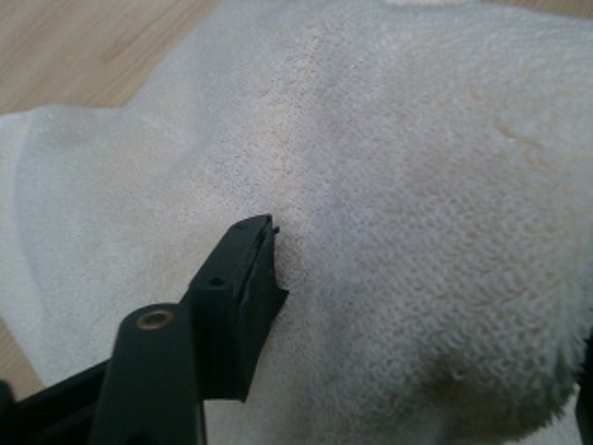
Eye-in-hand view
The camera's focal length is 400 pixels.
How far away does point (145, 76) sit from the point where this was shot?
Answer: 21.4 centimeters.
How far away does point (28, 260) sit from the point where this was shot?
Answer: 18.0 centimeters.
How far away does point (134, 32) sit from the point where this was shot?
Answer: 22.1 centimeters.
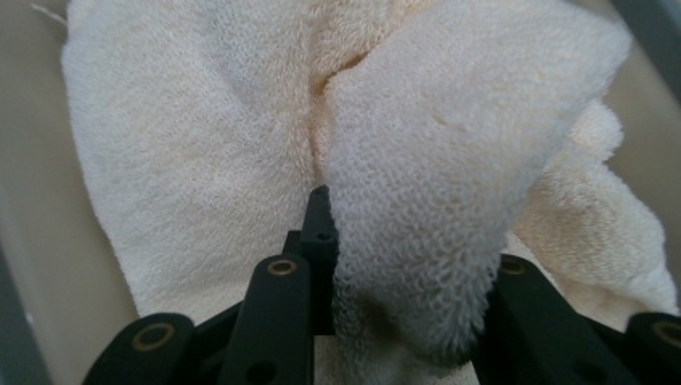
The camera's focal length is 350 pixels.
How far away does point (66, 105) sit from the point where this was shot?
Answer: 13.9 centimeters.
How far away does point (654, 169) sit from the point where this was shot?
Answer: 11.4 centimeters.
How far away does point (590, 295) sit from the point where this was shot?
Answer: 9.3 centimeters.
